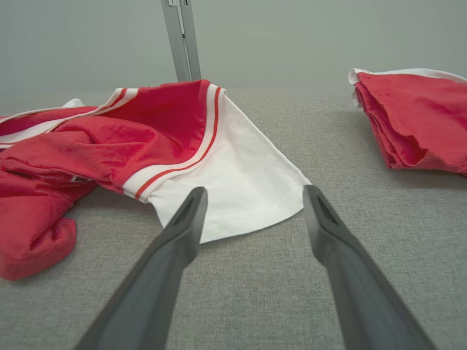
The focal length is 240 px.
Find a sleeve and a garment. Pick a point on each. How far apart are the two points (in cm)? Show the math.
Sleeve: at (5, 205), depth ≈ 16.0 cm
Garment: at (167, 141), depth ≈ 22.2 cm
Gap across the image ≈ 10.7 cm
Depth gap = 22.2 − 16.0 = 6.2 cm
Distance = √(gap across the image² + depth gap²) = √(10.7² + 6.2²) = 12.4 cm
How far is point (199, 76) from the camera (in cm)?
73.7
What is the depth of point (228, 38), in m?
0.668
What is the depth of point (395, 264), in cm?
16.9
